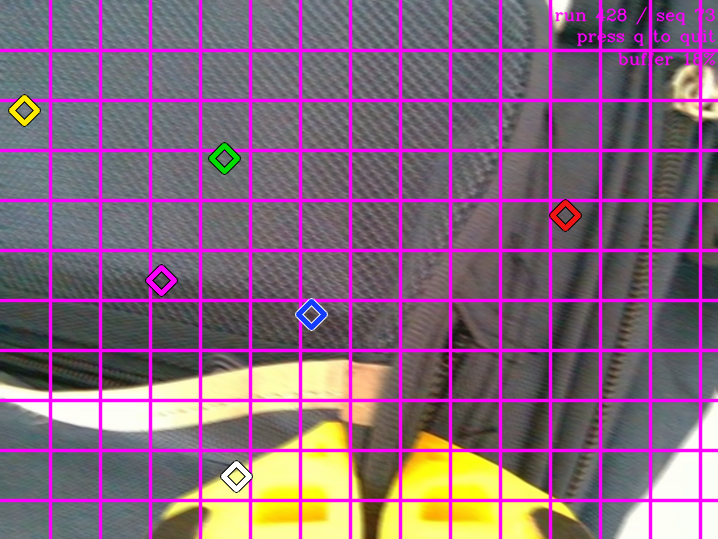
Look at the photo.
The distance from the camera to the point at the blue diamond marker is 10.8 centimeters.
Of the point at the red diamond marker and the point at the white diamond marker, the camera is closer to the point at the white diamond marker.
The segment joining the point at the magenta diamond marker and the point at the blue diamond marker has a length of 3.7 centimeters.
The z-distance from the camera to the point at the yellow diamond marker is 12.2 centimeters.
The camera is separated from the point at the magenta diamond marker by 11.3 centimeters.
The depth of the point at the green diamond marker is 11.3 centimeters.
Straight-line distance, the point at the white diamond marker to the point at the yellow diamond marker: 10.9 centimeters.
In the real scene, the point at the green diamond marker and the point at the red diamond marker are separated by 8.7 centimeters, point to point.
